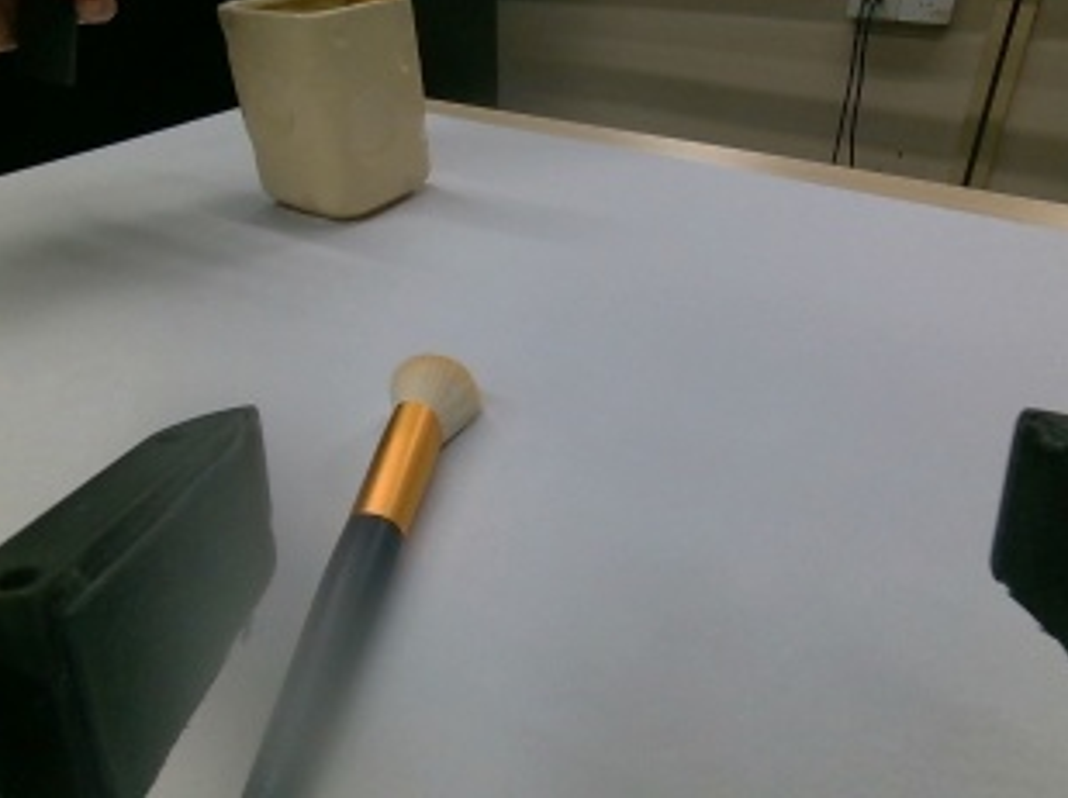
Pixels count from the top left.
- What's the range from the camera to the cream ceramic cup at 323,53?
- About 36.7 centimeters from the camera.
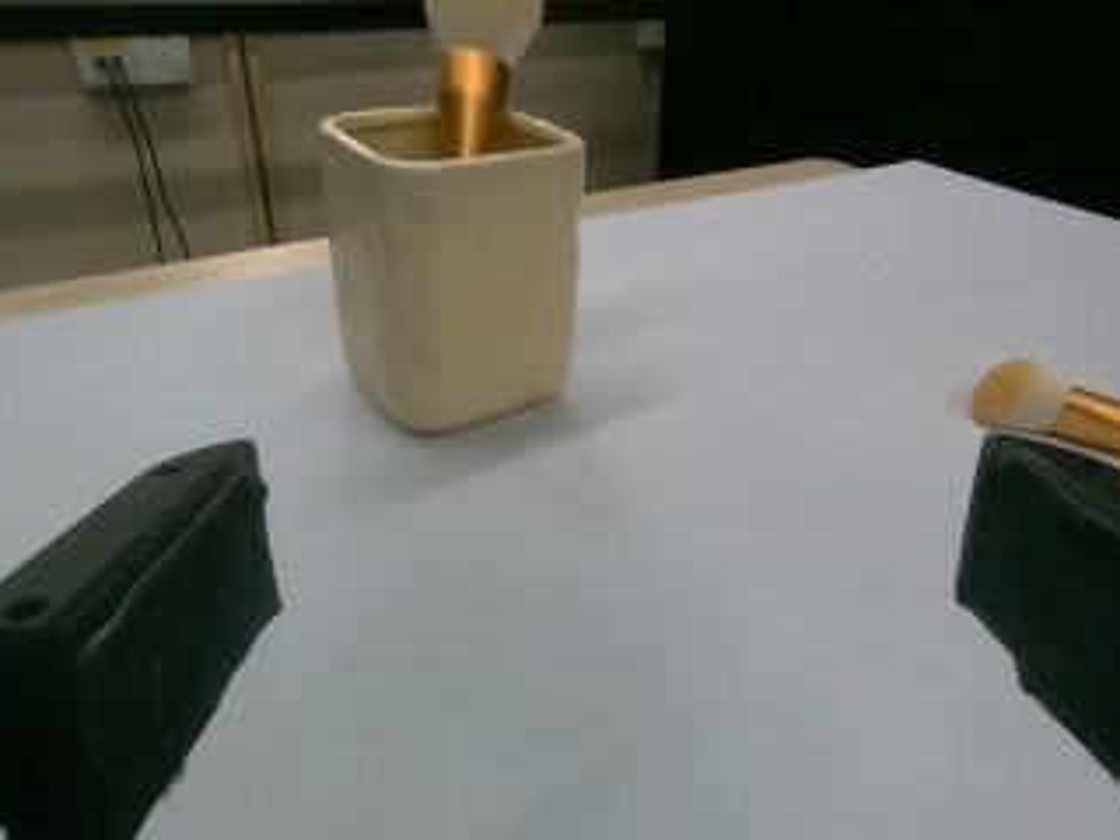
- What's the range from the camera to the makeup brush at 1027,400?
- About 31.2 centimeters from the camera.
